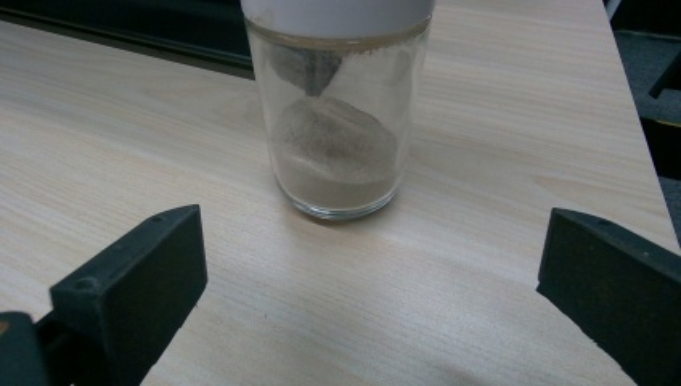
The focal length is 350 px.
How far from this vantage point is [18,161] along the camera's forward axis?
0.676 feet

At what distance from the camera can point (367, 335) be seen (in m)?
0.138

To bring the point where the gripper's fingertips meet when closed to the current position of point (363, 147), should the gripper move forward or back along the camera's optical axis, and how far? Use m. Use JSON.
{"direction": "forward", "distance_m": 0.035}

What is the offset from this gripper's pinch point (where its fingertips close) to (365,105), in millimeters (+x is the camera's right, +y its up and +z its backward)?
(1, 40, -22)

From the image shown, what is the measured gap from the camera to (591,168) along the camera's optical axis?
8.26 inches

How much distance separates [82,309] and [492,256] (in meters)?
0.158

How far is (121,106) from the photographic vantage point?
0.813 feet

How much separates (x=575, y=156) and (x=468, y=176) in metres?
0.075

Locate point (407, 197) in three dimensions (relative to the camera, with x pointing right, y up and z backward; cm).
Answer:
(3.7, -0.2, -19.1)

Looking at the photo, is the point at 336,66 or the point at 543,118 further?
the point at 543,118

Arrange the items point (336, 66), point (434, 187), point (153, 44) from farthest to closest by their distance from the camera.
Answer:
point (153, 44) > point (434, 187) > point (336, 66)

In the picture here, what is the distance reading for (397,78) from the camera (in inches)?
5.20

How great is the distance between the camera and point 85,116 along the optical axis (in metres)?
0.239

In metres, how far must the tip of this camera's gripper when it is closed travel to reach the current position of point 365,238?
0.061

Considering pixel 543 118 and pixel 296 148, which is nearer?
pixel 296 148

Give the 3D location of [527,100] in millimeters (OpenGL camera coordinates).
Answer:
(141, 69, -261)

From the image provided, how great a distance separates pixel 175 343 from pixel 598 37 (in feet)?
1.445

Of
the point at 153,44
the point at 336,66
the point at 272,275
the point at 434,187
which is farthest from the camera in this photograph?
the point at 153,44

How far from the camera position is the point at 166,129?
9.04 inches

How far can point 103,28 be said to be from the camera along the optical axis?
1.052ft

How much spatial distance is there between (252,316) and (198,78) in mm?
211

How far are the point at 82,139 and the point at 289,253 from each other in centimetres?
16.5

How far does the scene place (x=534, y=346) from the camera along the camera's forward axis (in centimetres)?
13.6

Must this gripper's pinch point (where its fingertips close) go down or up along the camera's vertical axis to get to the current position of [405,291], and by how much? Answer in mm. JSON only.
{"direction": "down", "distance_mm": 36}

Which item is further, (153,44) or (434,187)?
(153,44)

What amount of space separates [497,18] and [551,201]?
0.278 m

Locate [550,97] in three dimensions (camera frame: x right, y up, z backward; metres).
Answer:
(0.161, 0.073, -0.265)
